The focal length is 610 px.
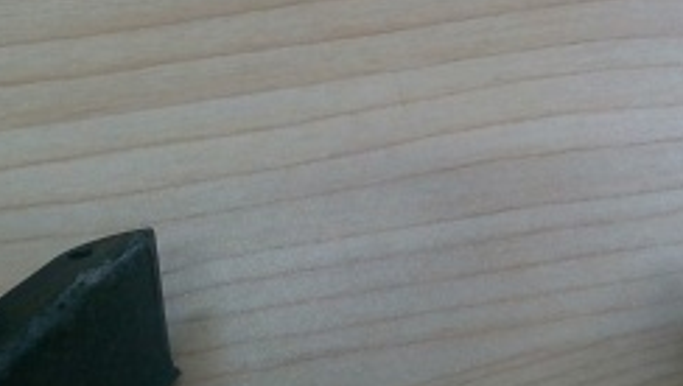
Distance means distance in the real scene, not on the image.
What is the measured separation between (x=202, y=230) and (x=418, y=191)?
4.0cm

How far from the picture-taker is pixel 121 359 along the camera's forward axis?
0.076 metres

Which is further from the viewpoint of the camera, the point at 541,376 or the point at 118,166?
the point at 118,166

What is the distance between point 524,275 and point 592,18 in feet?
0.205

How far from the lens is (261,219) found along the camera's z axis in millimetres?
111

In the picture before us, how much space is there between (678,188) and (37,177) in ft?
0.393

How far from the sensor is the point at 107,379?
7.4 cm

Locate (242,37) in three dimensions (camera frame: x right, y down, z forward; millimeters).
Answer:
(-20, -32, 131)

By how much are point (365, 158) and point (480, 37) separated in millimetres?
38

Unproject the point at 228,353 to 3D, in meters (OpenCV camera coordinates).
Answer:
(-0.018, 0.027, 0.100)

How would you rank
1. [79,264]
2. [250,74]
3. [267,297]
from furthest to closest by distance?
[250,74], [267,297], [79,264]

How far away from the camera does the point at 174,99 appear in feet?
0.409

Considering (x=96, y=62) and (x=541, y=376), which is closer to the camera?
(x=541, y=376)

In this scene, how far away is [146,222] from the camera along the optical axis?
11.2 cm

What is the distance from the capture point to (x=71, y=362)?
0.068 m

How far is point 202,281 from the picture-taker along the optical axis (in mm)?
106

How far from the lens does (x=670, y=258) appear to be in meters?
0.103

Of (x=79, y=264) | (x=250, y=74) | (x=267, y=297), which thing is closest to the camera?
(x=79, y=264)

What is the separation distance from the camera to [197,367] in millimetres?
99

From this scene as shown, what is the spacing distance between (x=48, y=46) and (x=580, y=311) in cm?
11.7

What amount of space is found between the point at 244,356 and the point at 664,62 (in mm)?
102

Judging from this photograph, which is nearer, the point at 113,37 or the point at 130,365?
the point at 130,365

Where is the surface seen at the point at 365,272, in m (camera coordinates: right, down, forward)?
(0.004, 0.014, 0.105)
